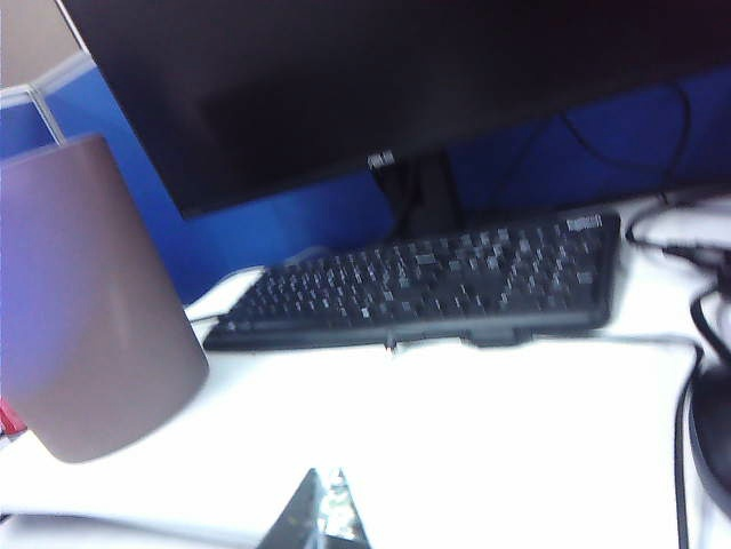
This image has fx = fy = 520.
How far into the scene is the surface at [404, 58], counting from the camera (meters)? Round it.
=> 0.47 meters
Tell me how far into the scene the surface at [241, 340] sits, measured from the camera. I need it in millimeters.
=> 569 millimeters
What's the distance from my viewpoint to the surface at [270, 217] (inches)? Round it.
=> 32 inches
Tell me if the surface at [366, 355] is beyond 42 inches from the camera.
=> No
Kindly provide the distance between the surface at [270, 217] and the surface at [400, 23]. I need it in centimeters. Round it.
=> 43 centimeters
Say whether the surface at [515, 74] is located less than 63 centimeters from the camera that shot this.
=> Yes
